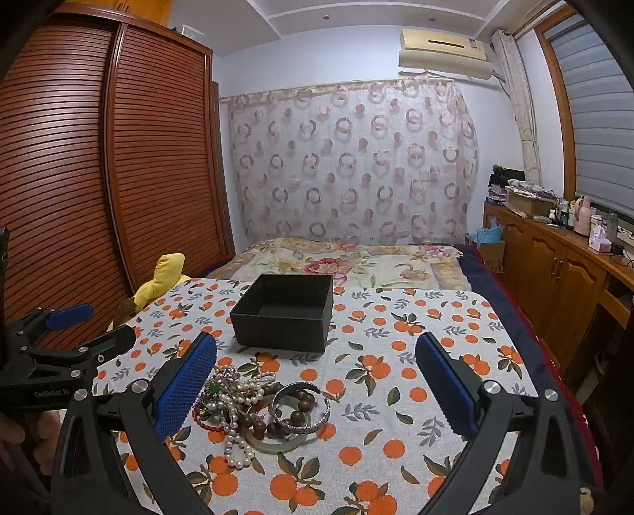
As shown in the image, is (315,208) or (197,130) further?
(315,208)

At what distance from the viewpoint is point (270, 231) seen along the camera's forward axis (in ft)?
7.83

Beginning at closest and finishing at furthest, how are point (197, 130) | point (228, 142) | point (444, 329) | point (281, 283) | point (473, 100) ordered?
point (444, 329)
point (281, 283)
point (197, 130)
point (473, 100)
point (228, 142)

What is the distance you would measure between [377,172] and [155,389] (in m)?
2.18

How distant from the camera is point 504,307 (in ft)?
2.47

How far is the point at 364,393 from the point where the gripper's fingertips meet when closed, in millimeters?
165

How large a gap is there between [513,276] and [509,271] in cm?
7.2

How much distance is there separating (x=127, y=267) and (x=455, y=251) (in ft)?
5.55

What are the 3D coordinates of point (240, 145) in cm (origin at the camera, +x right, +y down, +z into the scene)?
(-73.6, -118.9, 209.9)

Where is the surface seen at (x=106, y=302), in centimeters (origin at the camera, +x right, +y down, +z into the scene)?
(-80.0, 13.5, 67.2)

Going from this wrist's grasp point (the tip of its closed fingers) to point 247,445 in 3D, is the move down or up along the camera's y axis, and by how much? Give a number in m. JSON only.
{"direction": "down", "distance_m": 0.138}

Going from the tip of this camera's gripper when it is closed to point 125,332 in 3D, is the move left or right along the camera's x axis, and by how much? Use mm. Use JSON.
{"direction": "left", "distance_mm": 138}

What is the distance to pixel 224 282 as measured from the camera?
54.1cm

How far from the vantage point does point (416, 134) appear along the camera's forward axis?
5.738 feet

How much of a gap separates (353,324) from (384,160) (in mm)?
1930

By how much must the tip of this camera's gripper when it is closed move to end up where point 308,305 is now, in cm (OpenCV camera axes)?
(-1.3, 2.9, 29.0)

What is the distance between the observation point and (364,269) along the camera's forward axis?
4.029ft

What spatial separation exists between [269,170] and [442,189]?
62.69 inches

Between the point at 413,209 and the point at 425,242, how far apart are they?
12.88 inches

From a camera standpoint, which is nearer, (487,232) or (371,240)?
(487,232)

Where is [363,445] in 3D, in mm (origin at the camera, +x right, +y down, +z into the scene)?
(45, 168, 183)

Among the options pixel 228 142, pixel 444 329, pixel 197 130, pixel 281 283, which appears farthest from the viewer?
pixel 228 142

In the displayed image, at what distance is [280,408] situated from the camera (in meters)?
0.23

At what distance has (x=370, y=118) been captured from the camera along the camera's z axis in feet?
5.89

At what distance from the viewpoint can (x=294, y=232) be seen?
2.34 meters

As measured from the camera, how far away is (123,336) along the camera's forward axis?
5.08 inches
